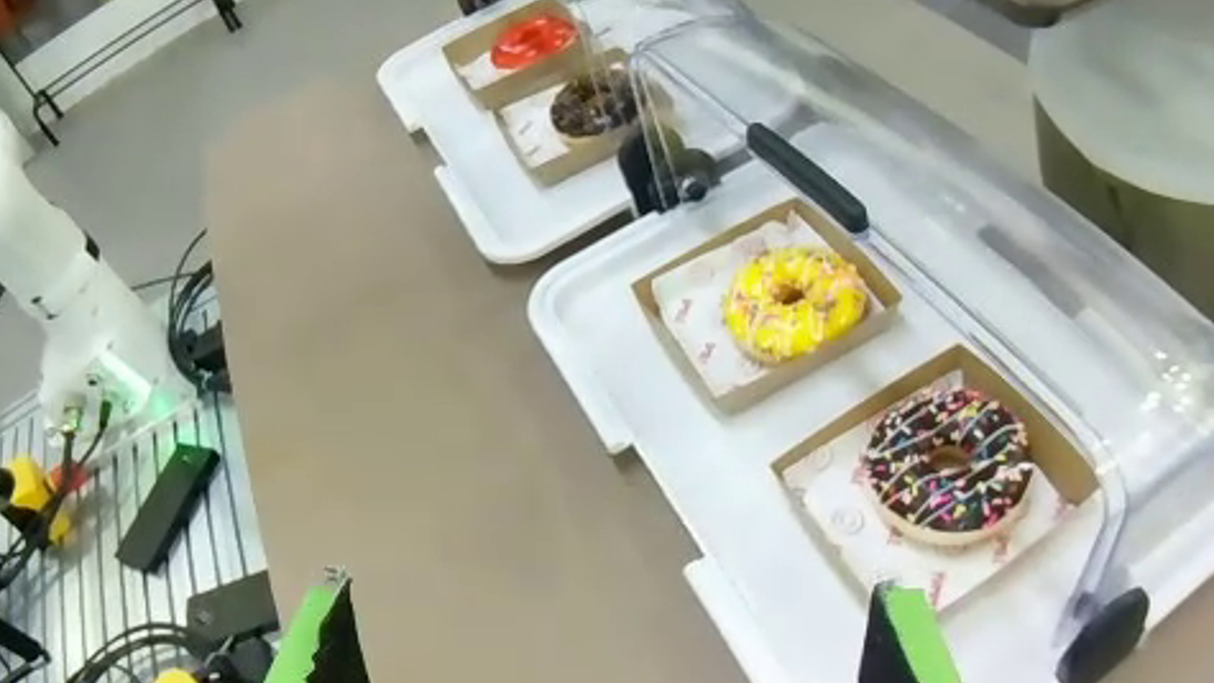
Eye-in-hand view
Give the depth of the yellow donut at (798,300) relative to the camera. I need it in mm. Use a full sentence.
From where the picture was taken, the yellow donut at (798,300) is about 609 millimetres away.

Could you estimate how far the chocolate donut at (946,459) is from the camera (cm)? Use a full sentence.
From the lens, the chocolate donut at (946,459) is about 47.9 centimetres away.

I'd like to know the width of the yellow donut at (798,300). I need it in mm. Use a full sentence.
The estimated width of the yellow donut at (798,300) is 92 millimetres.

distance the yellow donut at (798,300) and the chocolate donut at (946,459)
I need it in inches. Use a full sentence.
In the real scene, the yellow donut at (798,300) and the chocolate donut at (946,459) are separated by 6.6 inches, point to point.

